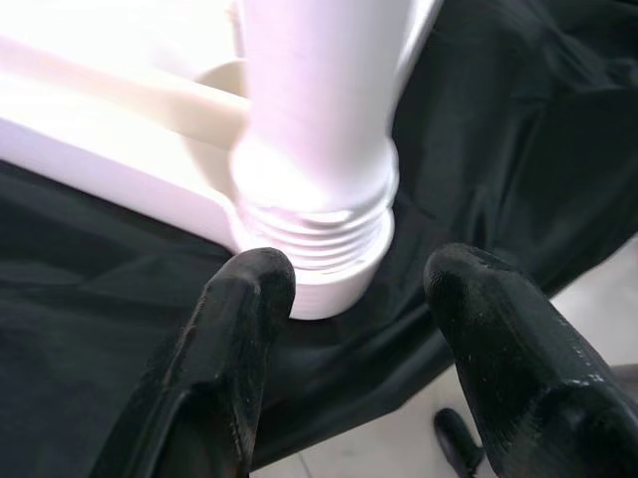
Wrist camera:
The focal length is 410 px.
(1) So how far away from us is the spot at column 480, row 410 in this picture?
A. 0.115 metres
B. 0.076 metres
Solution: B
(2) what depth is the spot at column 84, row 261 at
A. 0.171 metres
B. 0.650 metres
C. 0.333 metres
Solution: A
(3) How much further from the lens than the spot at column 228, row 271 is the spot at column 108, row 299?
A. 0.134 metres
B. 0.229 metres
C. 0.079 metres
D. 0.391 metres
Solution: C
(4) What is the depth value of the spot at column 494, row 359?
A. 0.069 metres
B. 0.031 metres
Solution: A
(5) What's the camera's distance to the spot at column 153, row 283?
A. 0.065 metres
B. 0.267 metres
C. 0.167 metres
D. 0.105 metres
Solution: C
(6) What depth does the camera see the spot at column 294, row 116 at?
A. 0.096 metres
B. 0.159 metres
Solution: A
